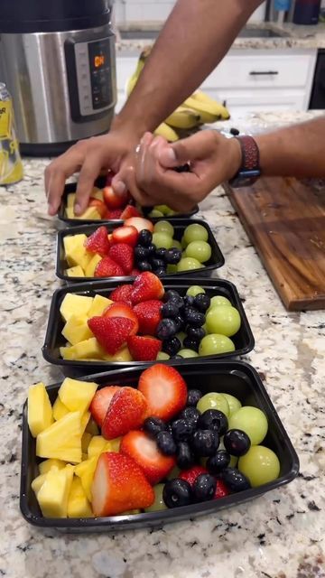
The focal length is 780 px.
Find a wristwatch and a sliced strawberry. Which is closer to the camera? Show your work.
Wristwatch: at (247, 163), depth ~ 96.0 cm
Sliced strawberry: at (119, 486), depth ~ 55.9 cm
Depths: 55.9 < 96.0
Closer: sliced strawberry
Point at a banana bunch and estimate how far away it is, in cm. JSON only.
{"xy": [185, 111], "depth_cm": 128.3}
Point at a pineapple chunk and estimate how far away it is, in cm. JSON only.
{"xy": [39, 409], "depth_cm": 61.5}
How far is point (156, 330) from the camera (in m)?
0.713
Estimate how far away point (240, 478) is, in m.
0.575
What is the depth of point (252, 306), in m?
0.829
